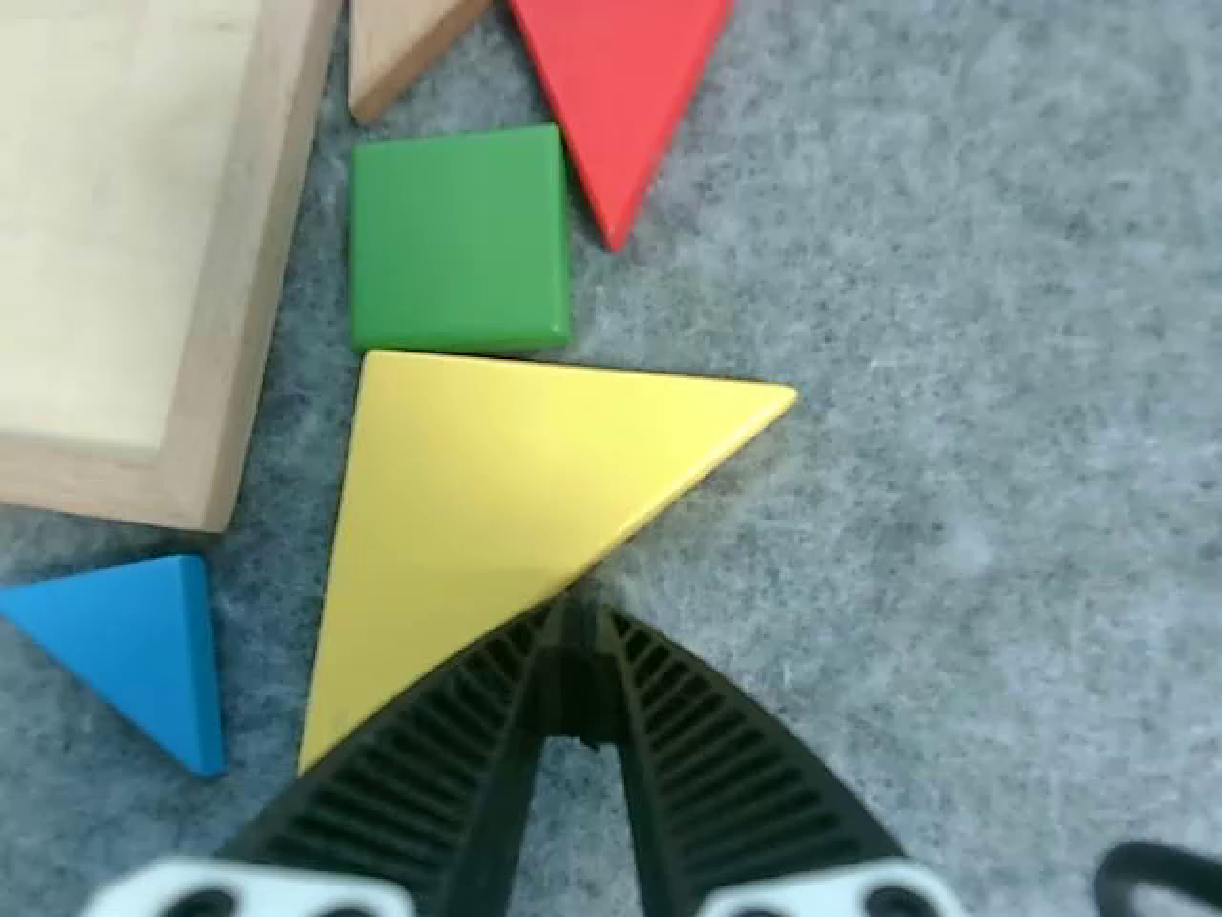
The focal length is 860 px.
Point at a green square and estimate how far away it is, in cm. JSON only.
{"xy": [461, 237], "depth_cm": 13.9}
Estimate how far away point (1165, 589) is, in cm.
13.1
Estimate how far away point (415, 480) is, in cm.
13.2
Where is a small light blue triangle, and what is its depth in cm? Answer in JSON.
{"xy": [132, 646], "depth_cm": 13.6}
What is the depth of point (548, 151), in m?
0.140
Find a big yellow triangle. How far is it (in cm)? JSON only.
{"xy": [505, 507], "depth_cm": 12.9}
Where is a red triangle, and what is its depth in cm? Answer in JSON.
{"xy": [617, 86], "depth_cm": 14.1}
